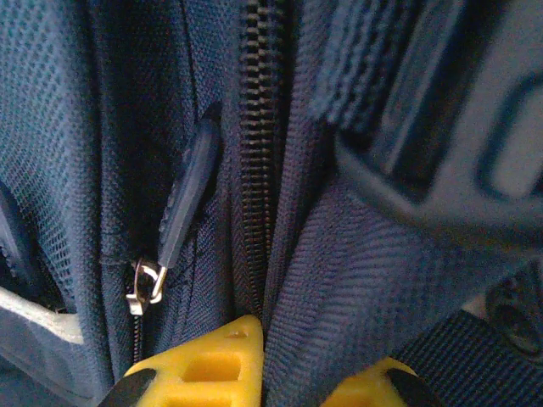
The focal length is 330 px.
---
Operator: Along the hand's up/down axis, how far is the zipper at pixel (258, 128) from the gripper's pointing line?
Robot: up 2.2 inches
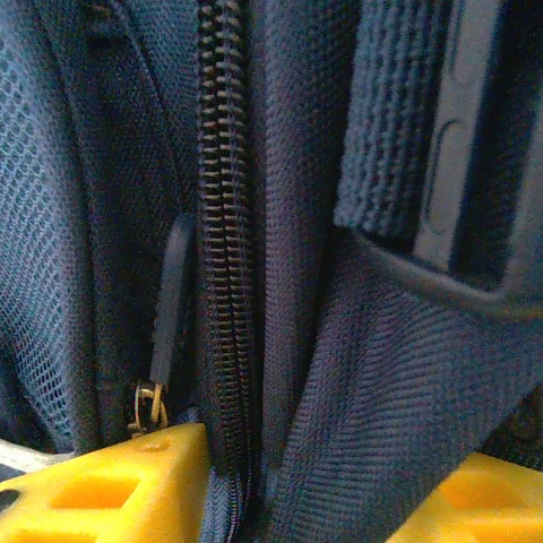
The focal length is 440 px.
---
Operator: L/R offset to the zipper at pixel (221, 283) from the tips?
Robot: left 0.5 inches
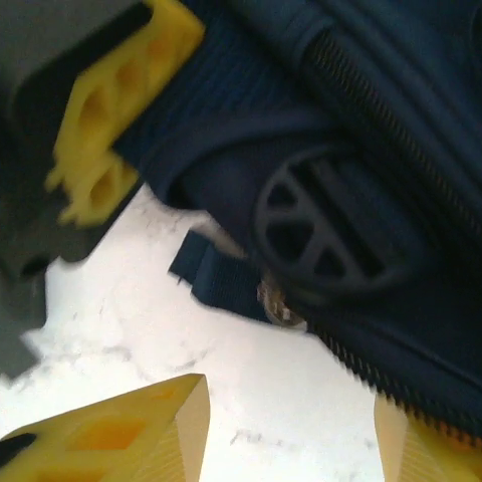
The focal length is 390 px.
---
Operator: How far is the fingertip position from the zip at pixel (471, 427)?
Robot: 1.7 inches
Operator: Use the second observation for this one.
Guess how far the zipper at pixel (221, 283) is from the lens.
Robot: 3.0 inches
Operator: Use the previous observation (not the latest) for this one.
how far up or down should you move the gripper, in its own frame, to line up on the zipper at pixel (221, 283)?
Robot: up 1.5 inches
